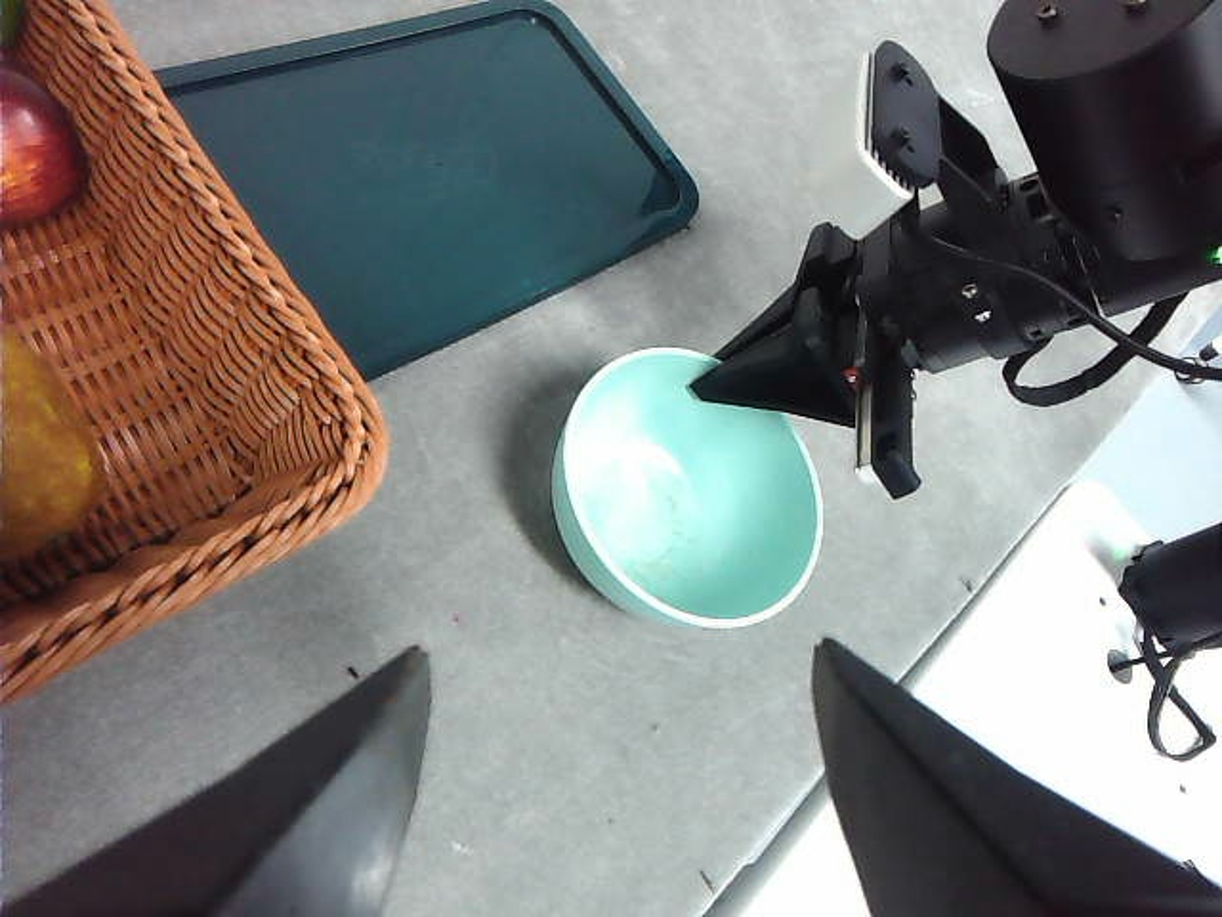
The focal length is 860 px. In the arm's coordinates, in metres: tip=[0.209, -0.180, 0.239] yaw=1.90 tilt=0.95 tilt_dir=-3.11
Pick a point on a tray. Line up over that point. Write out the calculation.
Tray: at (411, 172)
Going straight down, the gripper lands at: (390, 850)
Offset right in the picture ≈ -0.033 m, ignoring height (the point only appears right of the landing spot because of the viewpoint)
Offset up in the picture ≈ 0.292 m
Picture right, in the arm's axes = (cos(yaw), sin(yaw)) = (cos(1.90), sin(1.90)) = (-0.323, 0.946)
Picture up, in the arm's axes = (-sin(yaw), cos(yaw)) = (-0.946, -0.323)
Move = offset right × picture right + offset up × picture up = -0.033 × (-0.323, 0.946) + 0.292 × (-0.946, -0.323) = (-0.266, -0.126) m
New position = tip + move = (0.209, -0.180) + (-0.266, -0.126) = (-0.057, -0.306) m
Distance to move = √((-0.266)² + (-0.126)²) = 0.294 m
Lined up before the move (within 0.02 m)? 0.294 ≥ 0.02, so no
